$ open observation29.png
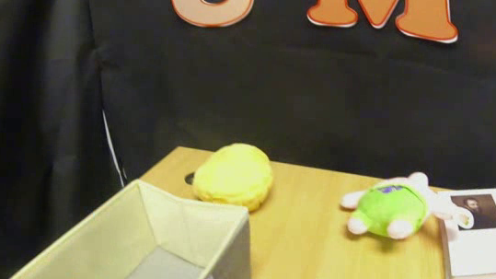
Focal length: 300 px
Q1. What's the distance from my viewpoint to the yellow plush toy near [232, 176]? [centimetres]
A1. 55.4

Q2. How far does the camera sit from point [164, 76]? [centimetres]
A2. 92.2

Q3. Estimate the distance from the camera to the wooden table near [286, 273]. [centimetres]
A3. 44.1

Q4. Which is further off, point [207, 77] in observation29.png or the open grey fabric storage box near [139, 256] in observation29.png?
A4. point [207, 77] in observation29.png

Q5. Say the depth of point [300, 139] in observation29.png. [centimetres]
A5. 82.0

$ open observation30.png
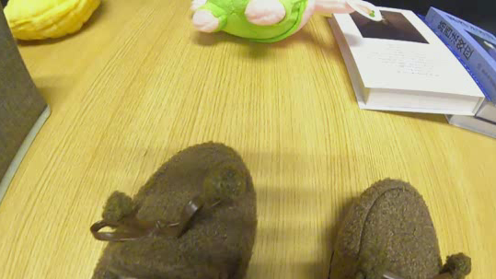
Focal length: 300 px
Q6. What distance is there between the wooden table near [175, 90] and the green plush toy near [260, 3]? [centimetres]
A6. 14.5

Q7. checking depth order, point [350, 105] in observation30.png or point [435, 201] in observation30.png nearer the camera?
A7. point [435, 201] in observation30.png

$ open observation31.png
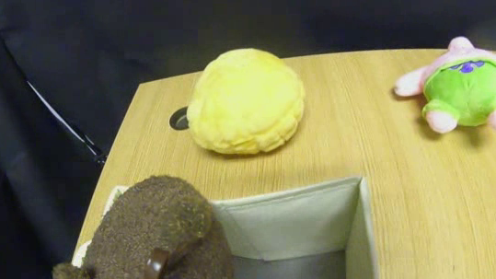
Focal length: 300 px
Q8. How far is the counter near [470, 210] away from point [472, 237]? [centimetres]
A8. 4.1

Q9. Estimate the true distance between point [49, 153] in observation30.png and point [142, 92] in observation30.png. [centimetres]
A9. 12.7

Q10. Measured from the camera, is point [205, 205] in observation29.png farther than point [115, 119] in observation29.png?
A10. No.

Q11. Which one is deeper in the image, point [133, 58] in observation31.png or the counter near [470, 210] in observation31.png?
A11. point [133, 58] in observation31.png

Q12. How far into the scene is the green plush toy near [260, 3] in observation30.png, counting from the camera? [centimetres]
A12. 29.7

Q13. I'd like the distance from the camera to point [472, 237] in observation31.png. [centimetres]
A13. 26.4

